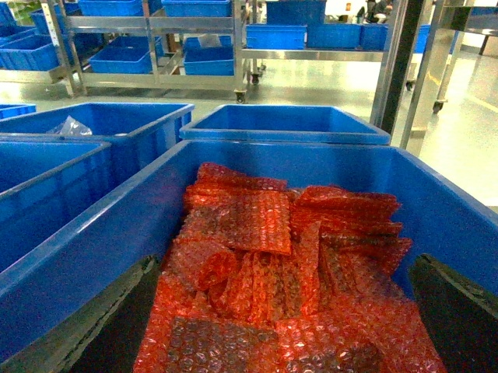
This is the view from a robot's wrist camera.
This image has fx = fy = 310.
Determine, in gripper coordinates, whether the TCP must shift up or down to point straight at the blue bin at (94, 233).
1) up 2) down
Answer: 2)
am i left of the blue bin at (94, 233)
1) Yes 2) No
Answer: 2)
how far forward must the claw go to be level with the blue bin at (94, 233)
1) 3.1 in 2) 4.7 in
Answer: 2)
